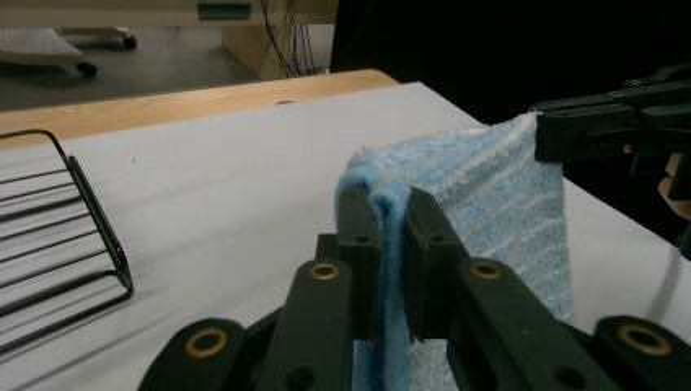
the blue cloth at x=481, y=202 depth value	145 mm.
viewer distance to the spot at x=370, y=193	99 mm.
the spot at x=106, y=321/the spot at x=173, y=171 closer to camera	The spot at x=106, y=321.
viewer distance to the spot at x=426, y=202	95 mm.
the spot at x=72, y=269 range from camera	240 mm.
